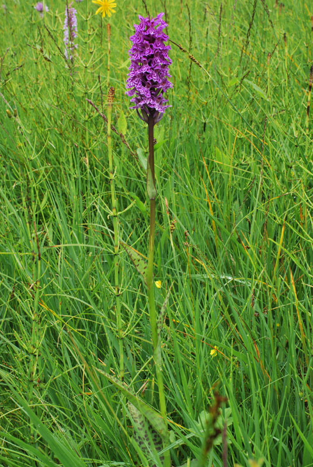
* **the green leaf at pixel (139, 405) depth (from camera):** 52.6 cm
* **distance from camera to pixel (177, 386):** 59.8 cm
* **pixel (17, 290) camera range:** 73.7 cm
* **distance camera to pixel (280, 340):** 64.4 cm
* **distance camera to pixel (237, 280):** 73.7 cm
